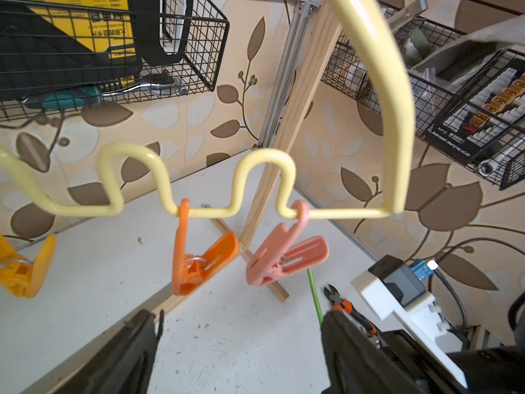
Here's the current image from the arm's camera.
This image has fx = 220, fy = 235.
fingertips—the rack located at 19,58 distance (millimeters)? Use a full sentence.
The separation between the fingertips and the rack located at 19,58 measures 237 millimetres.
